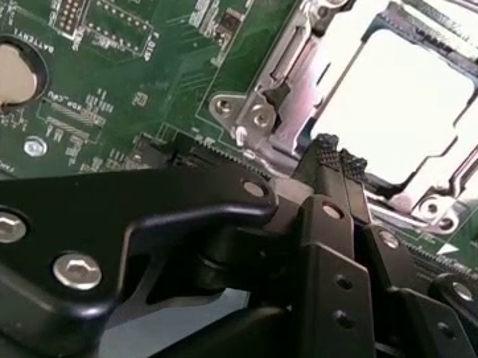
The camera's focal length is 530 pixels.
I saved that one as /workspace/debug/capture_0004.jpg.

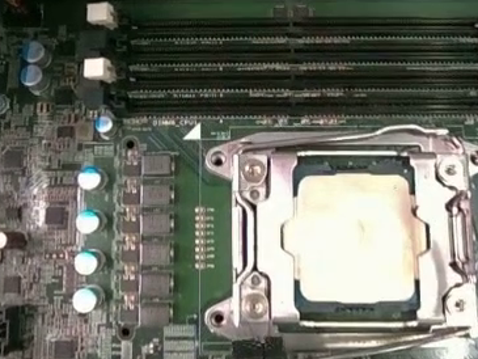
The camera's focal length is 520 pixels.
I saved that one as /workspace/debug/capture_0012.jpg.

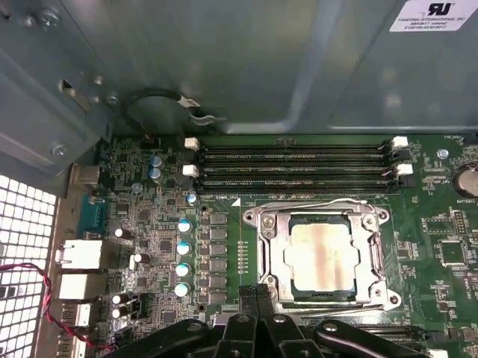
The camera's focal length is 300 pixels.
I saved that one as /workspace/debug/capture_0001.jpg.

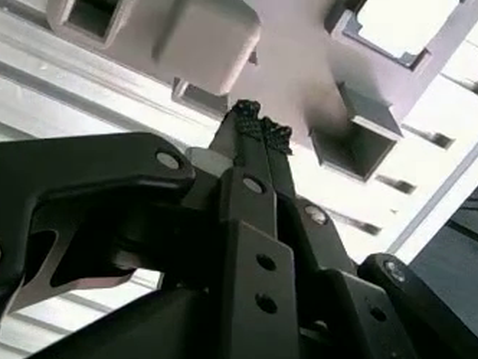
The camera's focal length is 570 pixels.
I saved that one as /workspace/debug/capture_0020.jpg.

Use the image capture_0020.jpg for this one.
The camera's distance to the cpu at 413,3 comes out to 30.5 cm.
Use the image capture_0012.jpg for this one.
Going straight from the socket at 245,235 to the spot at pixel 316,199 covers 2.7 cm.
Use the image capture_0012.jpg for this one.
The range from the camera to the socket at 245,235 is 18.1 cm.
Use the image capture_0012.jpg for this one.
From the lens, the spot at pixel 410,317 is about 17.7 cm away.
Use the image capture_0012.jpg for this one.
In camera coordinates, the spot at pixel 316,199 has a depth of 17.9 cm.
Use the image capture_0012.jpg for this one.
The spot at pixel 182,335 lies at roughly 18.1 cm from the camera.
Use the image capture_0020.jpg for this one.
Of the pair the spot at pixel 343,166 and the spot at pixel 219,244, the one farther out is the spot at pixel 343,166.
